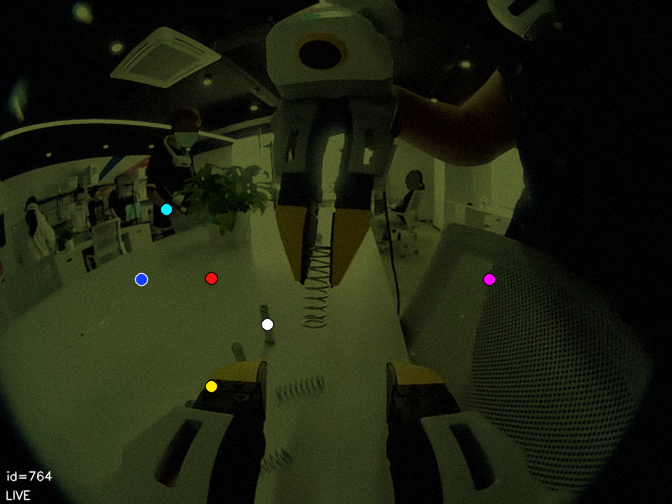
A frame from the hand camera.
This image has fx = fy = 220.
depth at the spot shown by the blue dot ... 19 in
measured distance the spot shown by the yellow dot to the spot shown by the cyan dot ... 59 in
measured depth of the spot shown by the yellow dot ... 3 in
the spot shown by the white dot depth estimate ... 11 in
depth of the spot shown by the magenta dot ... 8 in
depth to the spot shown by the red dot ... 20 in
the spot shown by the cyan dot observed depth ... 44 in
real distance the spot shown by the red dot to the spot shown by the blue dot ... 11 in
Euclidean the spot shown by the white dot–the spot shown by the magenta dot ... 11 in
